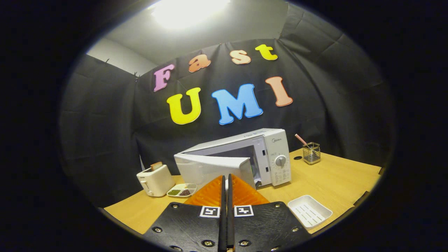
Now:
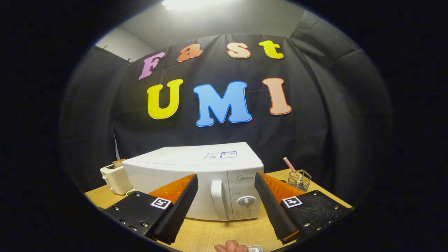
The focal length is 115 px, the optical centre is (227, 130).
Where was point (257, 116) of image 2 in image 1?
[267, 109]
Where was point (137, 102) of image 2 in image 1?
[158, 111]
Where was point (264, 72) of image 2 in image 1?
[265, 73]
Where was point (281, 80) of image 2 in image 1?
[280, 78]
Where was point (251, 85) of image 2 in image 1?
[257, 86]
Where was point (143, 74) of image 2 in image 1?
[157, 86]
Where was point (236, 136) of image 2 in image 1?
[253, 128]
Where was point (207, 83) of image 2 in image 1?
[221, 88]
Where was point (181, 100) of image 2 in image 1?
[202, 105]
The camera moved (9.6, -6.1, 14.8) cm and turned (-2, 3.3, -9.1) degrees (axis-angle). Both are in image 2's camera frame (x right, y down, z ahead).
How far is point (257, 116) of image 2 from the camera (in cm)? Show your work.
Same point in image 1: (267, 109)
Lens distortion: too large to triangulate
Depth by eye ≈ 65.0 cm
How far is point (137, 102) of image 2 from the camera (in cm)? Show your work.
Same point in image 1: (158, 111)
Lens distortion: too large to triangulate
Depth by eye ≈ 67.9 cm
